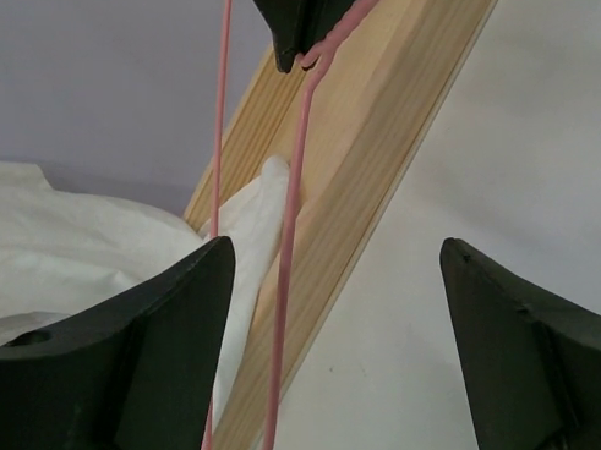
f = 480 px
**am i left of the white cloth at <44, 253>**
no

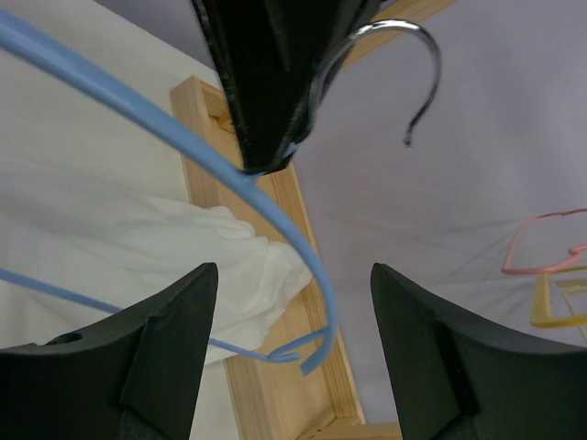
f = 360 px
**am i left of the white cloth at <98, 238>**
no

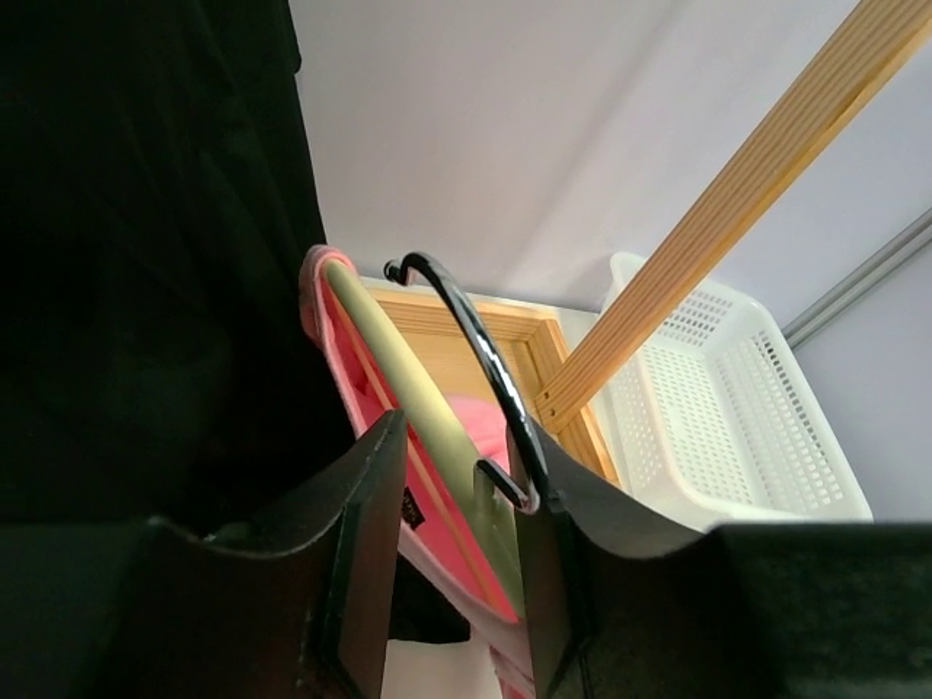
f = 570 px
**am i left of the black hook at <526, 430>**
yes

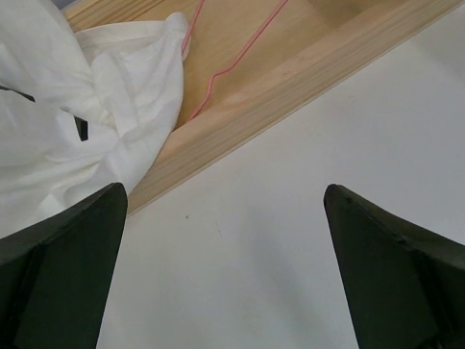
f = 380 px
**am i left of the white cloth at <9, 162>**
no

